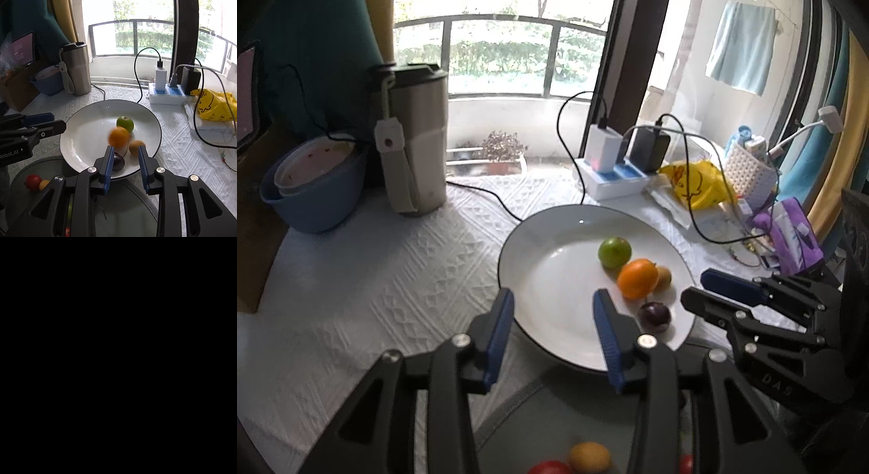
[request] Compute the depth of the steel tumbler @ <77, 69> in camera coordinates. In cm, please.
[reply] Roughly 27.8 cm from the viewpoint.
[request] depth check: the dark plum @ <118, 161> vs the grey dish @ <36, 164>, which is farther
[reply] The grey dish is more distant.
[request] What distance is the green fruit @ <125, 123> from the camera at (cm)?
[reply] It's about 19.1 cm away.
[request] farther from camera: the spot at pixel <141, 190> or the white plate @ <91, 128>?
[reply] the white plate @ <91, 128>
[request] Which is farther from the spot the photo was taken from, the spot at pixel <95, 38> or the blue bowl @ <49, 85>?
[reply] The spot at pixel <95, 38> is the farther one.
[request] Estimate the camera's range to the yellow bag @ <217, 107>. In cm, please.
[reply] Roughly 15.4 cm.
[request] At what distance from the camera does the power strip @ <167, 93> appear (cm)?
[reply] 26.1 cm.
